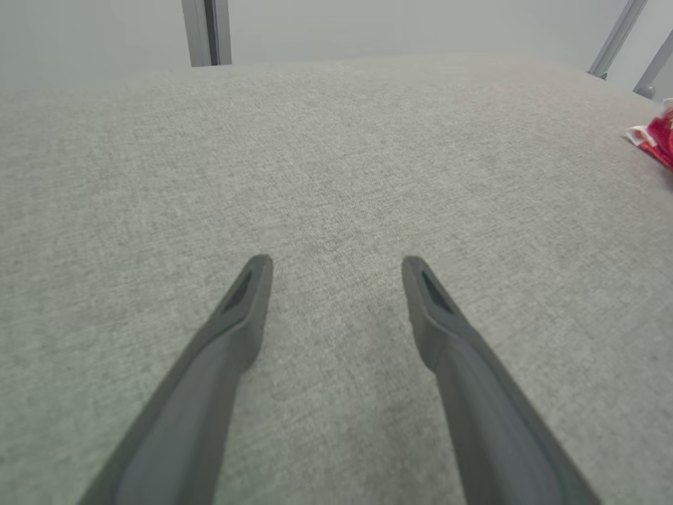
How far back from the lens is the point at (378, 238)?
13.5 cm

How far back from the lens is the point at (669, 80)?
83.5 cm

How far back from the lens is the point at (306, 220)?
13.7 cm

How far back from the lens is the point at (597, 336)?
11.9 cm

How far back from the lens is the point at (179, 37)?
48.6 cm

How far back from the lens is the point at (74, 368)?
9.1 cm

